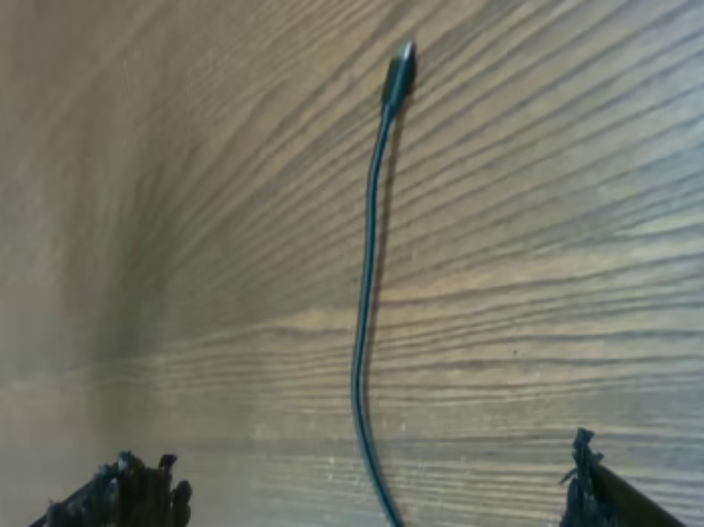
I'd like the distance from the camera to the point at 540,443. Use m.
~0.266 m
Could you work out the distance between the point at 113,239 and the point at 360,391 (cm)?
~27.5 cm
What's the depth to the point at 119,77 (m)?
~0.468 m
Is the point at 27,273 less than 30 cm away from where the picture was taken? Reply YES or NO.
NO
